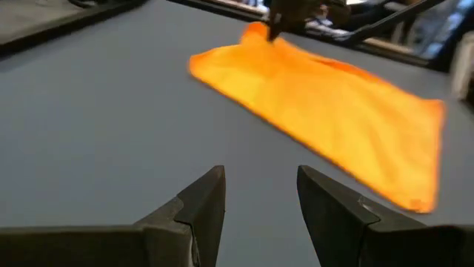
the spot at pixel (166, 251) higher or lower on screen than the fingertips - Lower.
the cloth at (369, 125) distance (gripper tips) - 30.8cm.
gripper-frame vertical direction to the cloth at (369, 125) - Down.
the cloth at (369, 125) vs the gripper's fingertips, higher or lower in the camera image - Higher.
